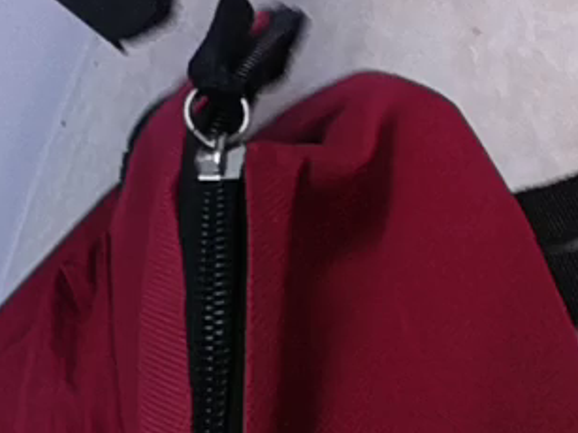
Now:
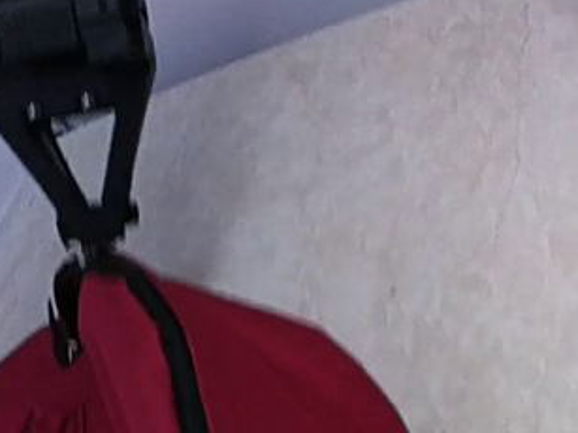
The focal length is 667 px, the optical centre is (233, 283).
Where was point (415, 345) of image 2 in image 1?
[512, 85]
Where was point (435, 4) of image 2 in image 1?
out of view
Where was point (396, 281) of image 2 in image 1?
[478, 19]
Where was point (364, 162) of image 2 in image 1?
out of view
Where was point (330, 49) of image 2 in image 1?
out of view
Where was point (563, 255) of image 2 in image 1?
out of view
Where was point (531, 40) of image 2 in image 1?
out of view
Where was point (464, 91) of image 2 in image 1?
out of view
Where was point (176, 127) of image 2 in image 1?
out of view
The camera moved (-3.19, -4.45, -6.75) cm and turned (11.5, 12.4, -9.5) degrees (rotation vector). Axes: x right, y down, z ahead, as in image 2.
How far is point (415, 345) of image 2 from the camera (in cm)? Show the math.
Match in image 1: (512, 85)
Lens distortion: too large to triangulate
Depth: about 33.8 cm
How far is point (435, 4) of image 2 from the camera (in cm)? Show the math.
Match in image 1: out of view, so can't triangulate
Depth: about 52.8 cm
